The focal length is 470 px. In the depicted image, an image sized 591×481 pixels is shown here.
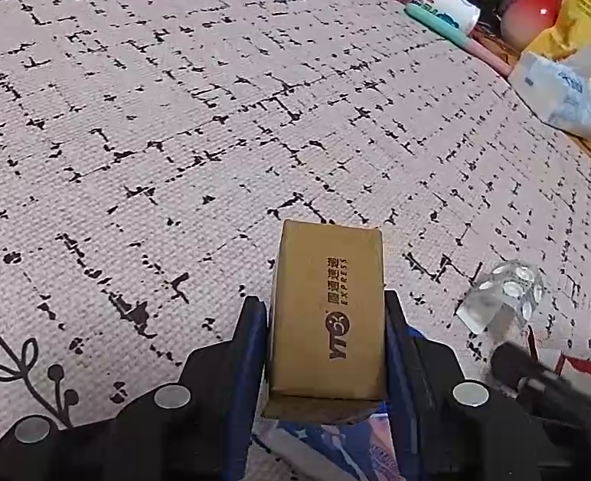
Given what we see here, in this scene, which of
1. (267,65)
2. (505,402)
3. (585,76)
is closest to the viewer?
(505,402)

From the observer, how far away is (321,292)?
4.19 inches

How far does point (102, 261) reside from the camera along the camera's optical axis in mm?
169

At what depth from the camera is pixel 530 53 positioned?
0.496 metres

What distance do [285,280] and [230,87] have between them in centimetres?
19.2

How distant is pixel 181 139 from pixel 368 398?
169 millimetres

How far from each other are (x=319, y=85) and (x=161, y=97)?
0.122 meters

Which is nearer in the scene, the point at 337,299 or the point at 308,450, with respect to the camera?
the point at 337,299

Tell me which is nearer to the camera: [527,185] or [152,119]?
[152,119]

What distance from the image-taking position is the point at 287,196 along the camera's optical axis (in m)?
0.233

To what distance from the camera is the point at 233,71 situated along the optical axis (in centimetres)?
28.1

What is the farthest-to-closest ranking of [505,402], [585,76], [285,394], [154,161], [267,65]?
1. [585,76]
2. [267,65]
3. [154,161]
4. [285,394]
5. [505,402]

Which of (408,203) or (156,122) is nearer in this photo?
(156,122)

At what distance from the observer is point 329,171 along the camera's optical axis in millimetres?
260

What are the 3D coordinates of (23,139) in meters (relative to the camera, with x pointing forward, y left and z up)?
(0.182, 0.123, 0.042)

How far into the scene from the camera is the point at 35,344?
0.138m

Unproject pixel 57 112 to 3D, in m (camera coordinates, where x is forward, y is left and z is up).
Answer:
(0.200, 0.116, 0.059)

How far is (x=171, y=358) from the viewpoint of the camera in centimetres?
15.8

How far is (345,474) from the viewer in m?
0.137

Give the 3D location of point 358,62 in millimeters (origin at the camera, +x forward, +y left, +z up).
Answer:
(364, -51, 146)

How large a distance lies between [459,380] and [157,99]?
209 mm

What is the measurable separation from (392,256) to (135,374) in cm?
14.2

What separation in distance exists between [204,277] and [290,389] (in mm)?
96
